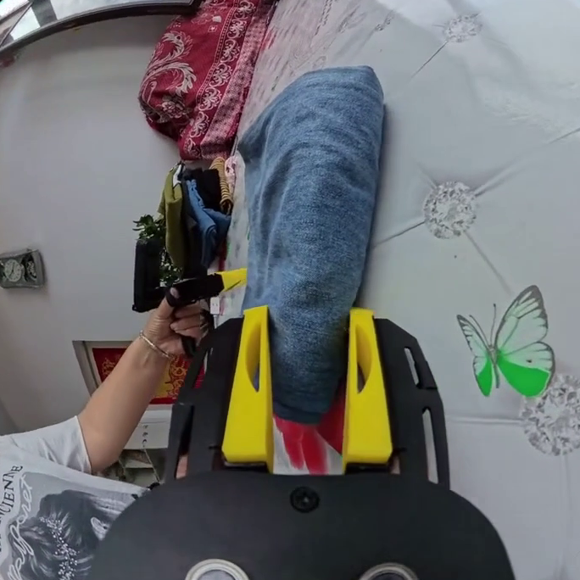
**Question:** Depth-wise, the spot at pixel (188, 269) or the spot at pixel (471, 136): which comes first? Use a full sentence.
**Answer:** Between the spot at pixel (188, 269) and the spot at pixel (471, 136), the lens is nearest to the spot at pixel (471, 136).

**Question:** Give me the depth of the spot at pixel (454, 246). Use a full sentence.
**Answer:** The depth of the spot at pixel (454, 246) is 0.098 m.

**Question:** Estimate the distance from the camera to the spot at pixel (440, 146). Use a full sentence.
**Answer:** The spot at pixel (440, 146) lies at roughly 0.103 m from the camera.

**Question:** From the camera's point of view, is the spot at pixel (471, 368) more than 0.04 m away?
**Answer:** yes

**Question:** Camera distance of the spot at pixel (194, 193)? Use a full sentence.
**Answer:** Judging by eye, the spot at pixel (194, 193) is 0.733 m from the camera.

